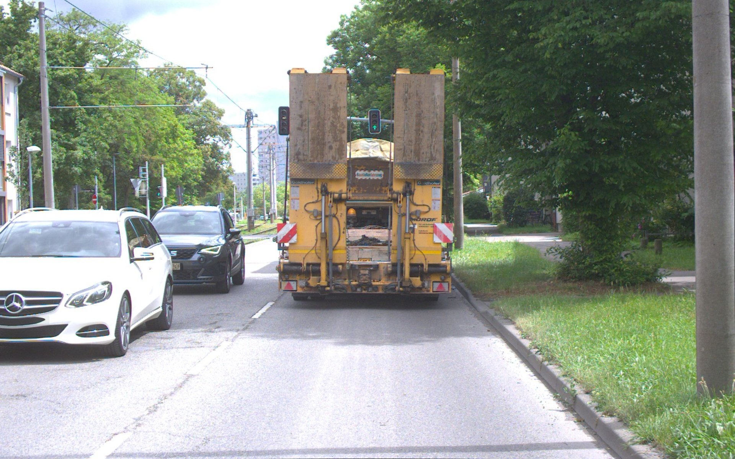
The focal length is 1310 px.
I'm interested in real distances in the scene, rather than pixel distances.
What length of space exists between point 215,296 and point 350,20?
49.8 metres

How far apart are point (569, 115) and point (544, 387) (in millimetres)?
9636

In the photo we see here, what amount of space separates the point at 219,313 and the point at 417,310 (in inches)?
119

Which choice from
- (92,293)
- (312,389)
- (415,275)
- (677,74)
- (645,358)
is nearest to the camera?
(645,358)

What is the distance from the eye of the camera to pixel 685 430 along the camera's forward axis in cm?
746

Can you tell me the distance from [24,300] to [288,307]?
7.61 metres

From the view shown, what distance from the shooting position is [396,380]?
11742 mm

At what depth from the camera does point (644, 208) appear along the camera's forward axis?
2104 cm

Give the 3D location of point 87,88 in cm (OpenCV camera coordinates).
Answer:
(-1380, -672, 6516)

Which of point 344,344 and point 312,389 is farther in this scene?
point 344,344

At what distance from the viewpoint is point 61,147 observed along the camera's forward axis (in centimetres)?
5405

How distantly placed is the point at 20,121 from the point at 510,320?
1871 inches

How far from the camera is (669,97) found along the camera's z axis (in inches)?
795

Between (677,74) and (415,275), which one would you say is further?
(677,74)

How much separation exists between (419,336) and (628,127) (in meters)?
5.69

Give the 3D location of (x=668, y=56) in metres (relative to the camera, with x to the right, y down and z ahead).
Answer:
(4.52, -2.50, 19.56)

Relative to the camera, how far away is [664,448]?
7.51 meters

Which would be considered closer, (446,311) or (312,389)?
(312,389)

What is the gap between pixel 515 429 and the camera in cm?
912

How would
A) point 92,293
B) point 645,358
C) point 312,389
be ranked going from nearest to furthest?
1. point 645,358
2. point 312,389
3. point 92,293

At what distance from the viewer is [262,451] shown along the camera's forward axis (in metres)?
8.32

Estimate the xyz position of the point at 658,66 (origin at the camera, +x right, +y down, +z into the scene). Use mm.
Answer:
(4627, -2478, 20680)

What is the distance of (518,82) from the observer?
21.6m
